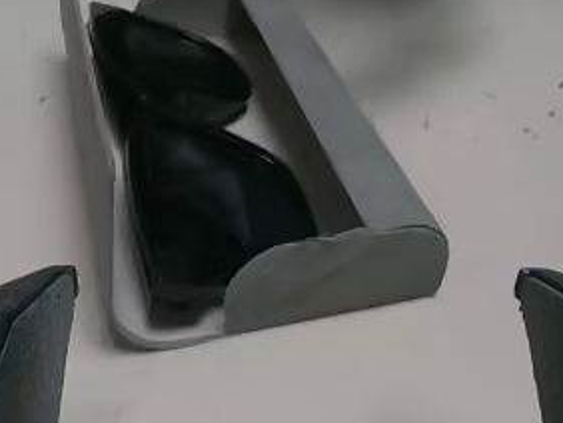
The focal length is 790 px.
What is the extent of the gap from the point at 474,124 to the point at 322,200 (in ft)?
0.273

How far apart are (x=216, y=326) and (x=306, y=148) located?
6.6cm

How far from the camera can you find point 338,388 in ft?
0.608

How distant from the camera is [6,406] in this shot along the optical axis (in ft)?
0.296

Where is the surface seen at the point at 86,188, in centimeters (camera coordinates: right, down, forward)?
(-6.1, -0.7, 24.6)

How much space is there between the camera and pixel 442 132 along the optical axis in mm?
272

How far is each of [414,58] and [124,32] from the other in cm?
11.6

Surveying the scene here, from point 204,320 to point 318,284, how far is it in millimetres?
30

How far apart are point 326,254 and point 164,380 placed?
5.0 cm

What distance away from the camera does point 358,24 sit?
0.338 metres

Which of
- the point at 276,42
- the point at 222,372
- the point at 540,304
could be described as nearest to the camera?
the point at 540,304

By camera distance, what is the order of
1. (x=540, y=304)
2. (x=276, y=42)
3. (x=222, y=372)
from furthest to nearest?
1. (x=276, y=42)
2. (x=222, y=372)
3. (x=540, y=304)

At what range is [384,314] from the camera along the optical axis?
0.672 ft

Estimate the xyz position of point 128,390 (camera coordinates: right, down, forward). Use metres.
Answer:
(-0.036, 0.043, 0.185)

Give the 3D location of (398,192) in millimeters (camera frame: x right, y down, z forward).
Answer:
(31, -5, 211)

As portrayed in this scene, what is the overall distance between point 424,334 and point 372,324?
1.3cm

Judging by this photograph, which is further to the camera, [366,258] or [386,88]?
[386,88]

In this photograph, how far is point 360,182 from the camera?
0.212 metres

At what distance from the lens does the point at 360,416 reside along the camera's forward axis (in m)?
0.179

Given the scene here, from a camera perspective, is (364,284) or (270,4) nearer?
(364,284)

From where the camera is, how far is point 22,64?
1.025 feet

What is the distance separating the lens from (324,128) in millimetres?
230
